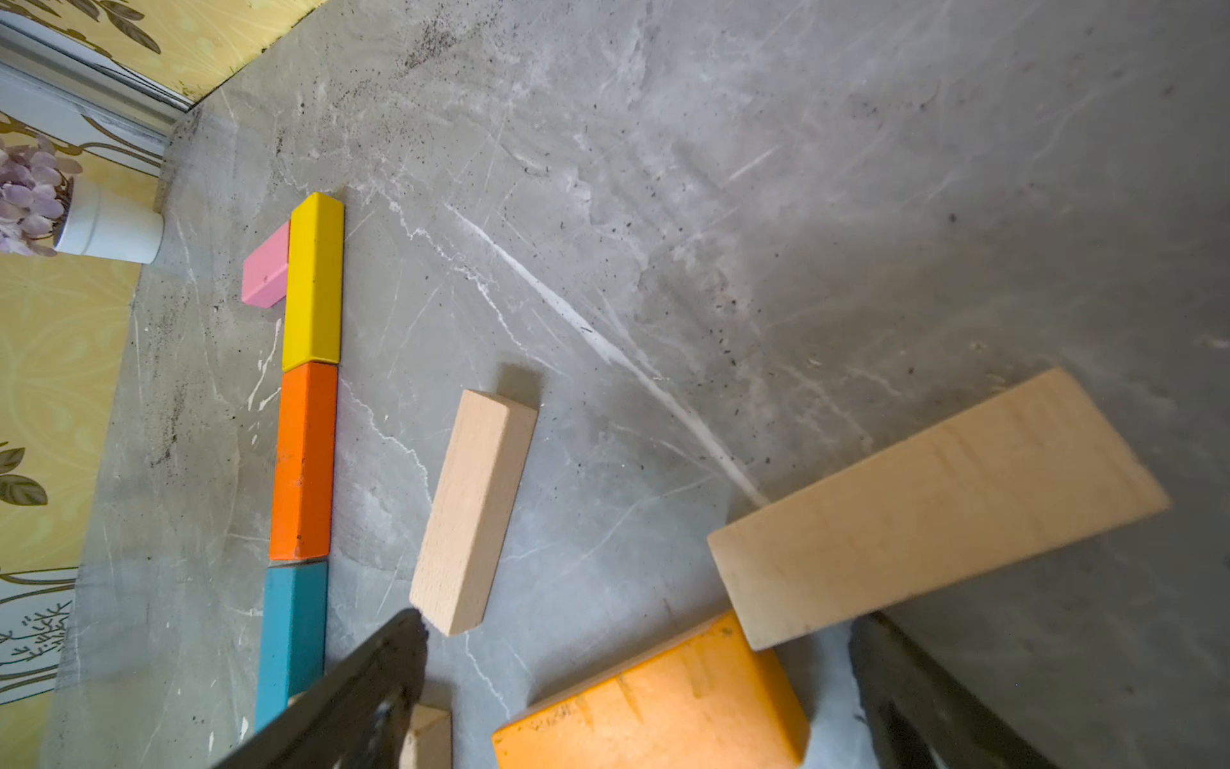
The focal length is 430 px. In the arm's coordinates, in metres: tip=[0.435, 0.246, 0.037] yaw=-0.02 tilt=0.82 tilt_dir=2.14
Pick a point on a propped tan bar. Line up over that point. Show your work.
Propped tan bar: pixel (931, 507)
Spot straight below the gripper: (687, 600)
Gap right in the picture ≈ 0.058 m
Gap up in the picture ≈ 0.027 m
Picture right, in the arm's axes = (cos(yaw), sin(yaw)) = (cos(-0.02), sin(-0.02)) = (1.000, -0.020)
Picture up, in the arm's axes = (-sin(yaw), cos(yaw)) = (0.020, 1.000)
Move = gap right · picture right + gap up · picture up = 0.058 · (1.000, -0.020) + 0.027 · (0.020, 1.000) = (0.059, 0.026) m
Target = tip + move = (0.435, 0.246) + (0.059, 0.026) = (0.494, 0.272) m
Length of the move = √(0.059² + 0.026²) = 0.064 m
Lined up to begin with (within 0.02 m)? 0.064 ≥ 0.02, so no
